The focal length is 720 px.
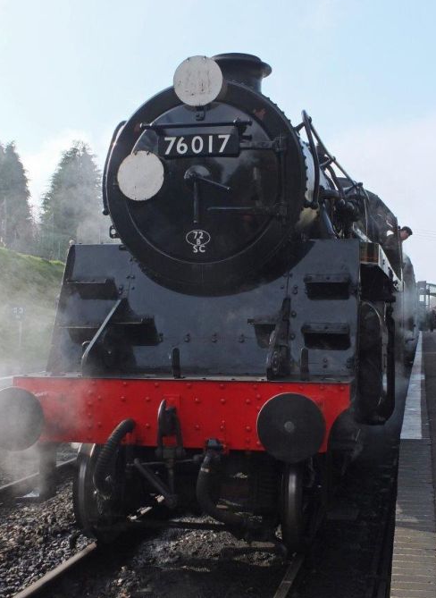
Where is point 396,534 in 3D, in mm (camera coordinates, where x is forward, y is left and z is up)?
(3339, -835, -1105)

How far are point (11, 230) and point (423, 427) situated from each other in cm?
2677

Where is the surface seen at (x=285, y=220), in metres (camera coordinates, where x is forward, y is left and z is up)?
(4.10, -0.38, 0.45)

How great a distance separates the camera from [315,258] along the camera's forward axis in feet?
13.8

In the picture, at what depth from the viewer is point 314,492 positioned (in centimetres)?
409

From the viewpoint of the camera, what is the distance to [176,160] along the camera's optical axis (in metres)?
4.33

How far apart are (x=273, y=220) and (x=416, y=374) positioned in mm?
5704

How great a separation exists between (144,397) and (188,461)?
0.43m

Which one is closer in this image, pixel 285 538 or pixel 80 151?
pixel 285 538

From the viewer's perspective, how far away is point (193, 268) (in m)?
4.29

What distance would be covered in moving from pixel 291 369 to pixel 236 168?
3.98ft

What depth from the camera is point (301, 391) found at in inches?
140

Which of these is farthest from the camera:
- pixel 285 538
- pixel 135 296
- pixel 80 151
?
pixel 80 151

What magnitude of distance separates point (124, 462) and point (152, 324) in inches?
33.1

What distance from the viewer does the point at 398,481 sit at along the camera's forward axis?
4.05 metres

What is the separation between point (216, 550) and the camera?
14.2ft

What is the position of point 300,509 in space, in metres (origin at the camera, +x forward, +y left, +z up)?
(3.67, -0.42, -1.08)

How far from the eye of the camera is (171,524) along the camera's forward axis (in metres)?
3.92

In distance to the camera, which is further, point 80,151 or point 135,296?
point 80,151

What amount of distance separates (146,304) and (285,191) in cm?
109

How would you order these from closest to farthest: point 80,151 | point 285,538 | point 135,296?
point 285,538
point 135,296
point 80,151

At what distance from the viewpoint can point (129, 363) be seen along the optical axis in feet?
14.2
